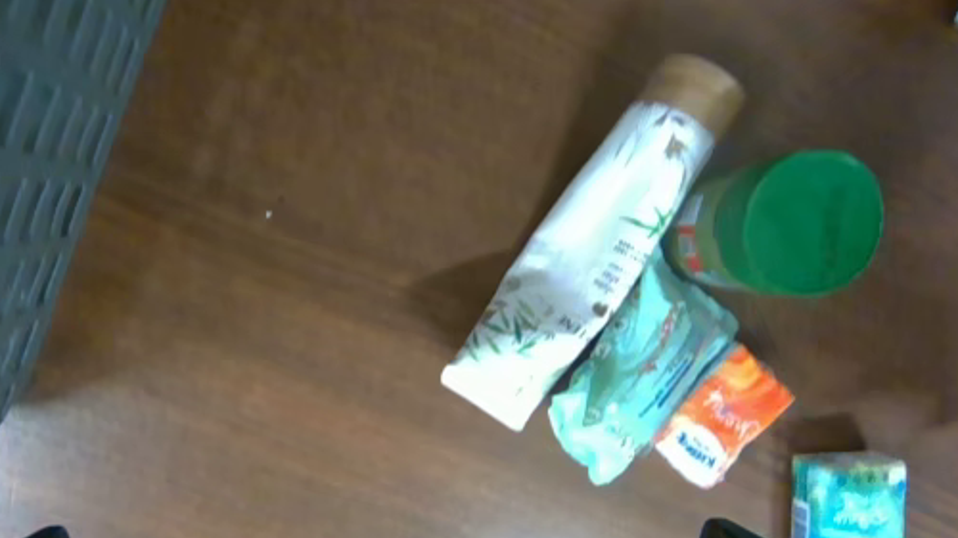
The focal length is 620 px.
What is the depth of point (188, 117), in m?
0.34
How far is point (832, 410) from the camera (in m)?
0.38
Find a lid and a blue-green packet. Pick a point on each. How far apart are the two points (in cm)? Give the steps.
Lid: at (799, 234), depth ≈ 28.0 cm
Blue-green packet: at (851, 487), depth ≈ 35.9 cm
Offset across the image ≈ 15.8 cm
Depth offset = 35.9 - 28.0 = 7.9 cm
Distance = sqrt(offset across the image^2 + depth offset^2) = sqrt(15.8^2 + 7.9^2) = 17.7 cm
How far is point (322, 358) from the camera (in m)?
0.37
